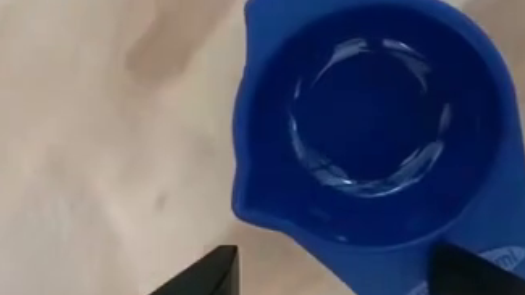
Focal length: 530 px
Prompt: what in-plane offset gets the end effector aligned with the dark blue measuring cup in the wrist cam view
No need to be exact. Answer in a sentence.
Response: Go 0.01 m right and 0.02 m up.

